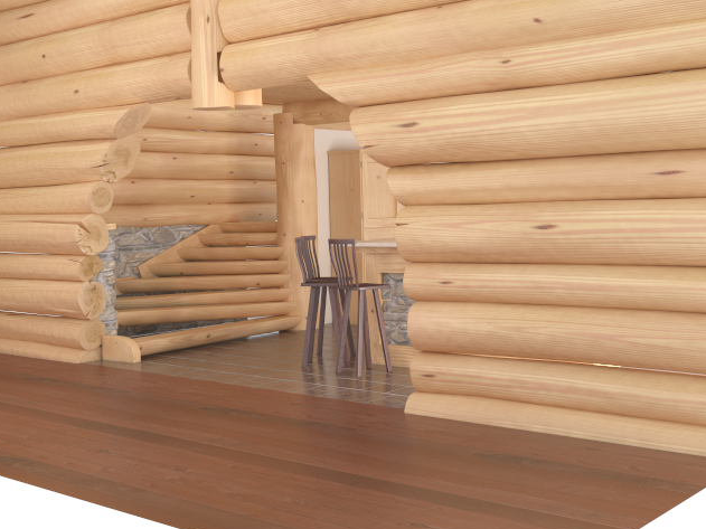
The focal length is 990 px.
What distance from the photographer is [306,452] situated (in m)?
6.68

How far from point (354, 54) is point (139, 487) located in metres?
3.97

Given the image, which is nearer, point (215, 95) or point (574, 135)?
point (574, 135)

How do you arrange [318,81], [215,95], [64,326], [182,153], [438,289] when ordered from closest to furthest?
[438,289], [318,81], [215,95], [64,326], [182,153]

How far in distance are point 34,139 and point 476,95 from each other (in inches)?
237

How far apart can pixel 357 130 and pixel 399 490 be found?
3.31m

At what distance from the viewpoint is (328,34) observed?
8.30 meters

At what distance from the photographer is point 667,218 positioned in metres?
6.49

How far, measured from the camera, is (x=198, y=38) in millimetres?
9172

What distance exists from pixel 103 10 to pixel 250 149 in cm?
430

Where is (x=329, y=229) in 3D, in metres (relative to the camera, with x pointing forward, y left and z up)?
(13.93, 0.33, 0.49)

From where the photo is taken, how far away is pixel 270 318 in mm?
13006

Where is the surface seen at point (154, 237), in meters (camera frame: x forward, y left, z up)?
(13.20, 2.65, 0.36)

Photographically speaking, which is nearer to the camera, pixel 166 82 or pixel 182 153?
pixel 166 82

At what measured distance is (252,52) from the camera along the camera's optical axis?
8858mm

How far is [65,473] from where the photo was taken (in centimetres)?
627

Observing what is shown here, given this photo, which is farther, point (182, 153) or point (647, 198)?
point (182, 153)

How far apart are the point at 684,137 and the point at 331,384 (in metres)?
4.11

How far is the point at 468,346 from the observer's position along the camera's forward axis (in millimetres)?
7577

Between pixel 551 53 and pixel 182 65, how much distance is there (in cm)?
394

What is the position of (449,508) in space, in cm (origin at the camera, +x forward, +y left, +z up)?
(541, -51, -130)

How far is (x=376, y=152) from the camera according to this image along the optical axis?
26.2 feet

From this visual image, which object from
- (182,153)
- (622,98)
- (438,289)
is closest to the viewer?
(622,98)
